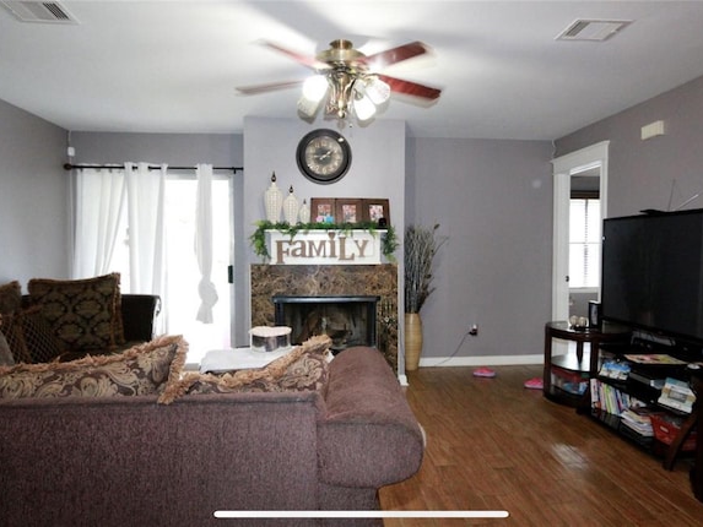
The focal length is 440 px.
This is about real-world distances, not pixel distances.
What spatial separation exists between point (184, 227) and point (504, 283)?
10.9ft

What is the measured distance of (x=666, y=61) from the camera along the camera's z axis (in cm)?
269

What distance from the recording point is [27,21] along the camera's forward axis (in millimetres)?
2167

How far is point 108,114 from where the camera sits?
3734mm

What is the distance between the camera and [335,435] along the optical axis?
1292mm

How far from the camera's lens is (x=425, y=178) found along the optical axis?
456 cm

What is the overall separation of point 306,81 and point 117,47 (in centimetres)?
122

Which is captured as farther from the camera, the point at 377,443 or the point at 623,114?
the point at 623,114

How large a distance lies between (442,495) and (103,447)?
1.64 meters

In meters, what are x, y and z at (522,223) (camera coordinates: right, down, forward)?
(1.79, -0.42, 4.68)

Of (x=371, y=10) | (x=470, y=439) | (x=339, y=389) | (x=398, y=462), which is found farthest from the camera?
(x=470, y=439)

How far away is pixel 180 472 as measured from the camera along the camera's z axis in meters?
1.26

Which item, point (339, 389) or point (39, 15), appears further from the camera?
point (39, 15)

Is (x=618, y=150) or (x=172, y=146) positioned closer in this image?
(x=618, y=150)

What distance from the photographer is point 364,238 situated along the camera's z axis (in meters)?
3.89

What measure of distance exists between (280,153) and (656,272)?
3.01 metres

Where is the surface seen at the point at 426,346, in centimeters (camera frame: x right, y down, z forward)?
(78, 86, 460)

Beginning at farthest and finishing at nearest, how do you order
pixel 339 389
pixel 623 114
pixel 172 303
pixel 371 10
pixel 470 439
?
pixel 172 303, pixel 623 114, pixel 470 439, pixel 371 10, pixel 339 389

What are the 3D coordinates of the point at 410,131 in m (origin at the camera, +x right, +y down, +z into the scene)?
(0.58, -1.30, 4.35)

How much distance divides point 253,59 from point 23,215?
5.83ft

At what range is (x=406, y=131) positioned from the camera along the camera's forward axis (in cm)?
433

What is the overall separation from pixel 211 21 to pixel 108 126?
8.33 feet

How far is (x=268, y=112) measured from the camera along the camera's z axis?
3.73 metres
